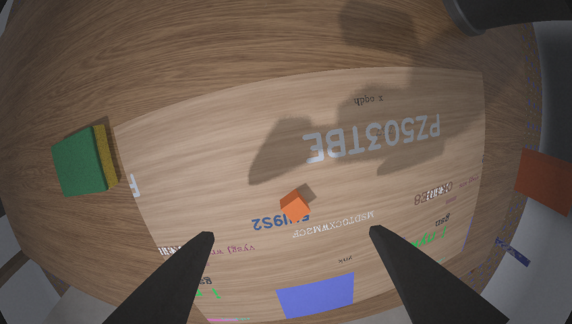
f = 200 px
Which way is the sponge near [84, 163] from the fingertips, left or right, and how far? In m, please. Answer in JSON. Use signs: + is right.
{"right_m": -0.212}
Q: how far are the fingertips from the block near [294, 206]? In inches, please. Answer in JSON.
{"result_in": 1.8}
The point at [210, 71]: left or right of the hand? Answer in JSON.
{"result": "left"}
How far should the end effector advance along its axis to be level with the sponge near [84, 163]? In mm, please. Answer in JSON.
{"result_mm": 28}
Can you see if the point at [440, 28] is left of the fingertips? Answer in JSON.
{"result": false}
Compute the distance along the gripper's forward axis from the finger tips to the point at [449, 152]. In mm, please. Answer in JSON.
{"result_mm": 76}
